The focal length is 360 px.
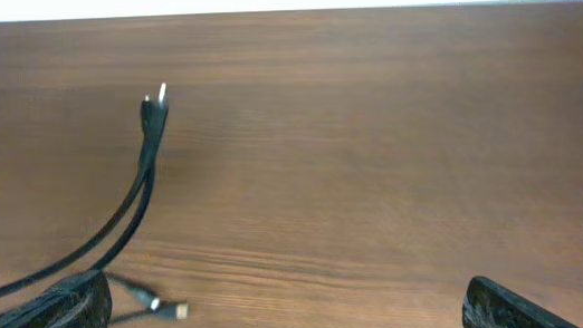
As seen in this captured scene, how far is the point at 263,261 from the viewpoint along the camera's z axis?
404 mm

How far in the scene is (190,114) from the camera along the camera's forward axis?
508 millimetres

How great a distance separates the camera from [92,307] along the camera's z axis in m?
0.09

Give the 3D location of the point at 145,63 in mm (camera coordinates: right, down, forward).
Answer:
(-227, -157, 562)

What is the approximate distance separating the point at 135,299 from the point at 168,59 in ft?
1.15

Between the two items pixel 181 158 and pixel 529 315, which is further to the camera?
pixel 181 158

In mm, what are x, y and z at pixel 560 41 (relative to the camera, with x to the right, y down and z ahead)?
(371, -169, 497)

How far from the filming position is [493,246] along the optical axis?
0.39 meters

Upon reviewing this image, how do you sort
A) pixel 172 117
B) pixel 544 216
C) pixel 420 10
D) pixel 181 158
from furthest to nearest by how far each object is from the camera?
pixel 420 10 > pixel 172 117 > pixel 181 158 > pixel 544 216

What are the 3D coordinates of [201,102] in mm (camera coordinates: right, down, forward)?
(-128, -88, 516)

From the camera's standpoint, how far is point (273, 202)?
435 mm

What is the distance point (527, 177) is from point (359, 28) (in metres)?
0.31

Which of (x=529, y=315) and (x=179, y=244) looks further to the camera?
(x=179, y=244)

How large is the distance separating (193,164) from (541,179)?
16.43 inches

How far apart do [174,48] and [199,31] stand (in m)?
0.05

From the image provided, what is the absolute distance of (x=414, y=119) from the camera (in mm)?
466

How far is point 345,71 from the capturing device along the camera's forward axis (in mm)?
512

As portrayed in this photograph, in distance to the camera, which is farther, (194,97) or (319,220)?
(194,97)

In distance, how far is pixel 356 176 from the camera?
17.27 inches

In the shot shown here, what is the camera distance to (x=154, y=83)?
0.54 meters

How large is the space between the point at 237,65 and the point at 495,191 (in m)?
0.38

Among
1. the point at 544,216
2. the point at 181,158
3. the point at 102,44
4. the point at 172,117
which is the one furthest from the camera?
the point at 102,44

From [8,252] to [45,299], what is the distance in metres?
0.48
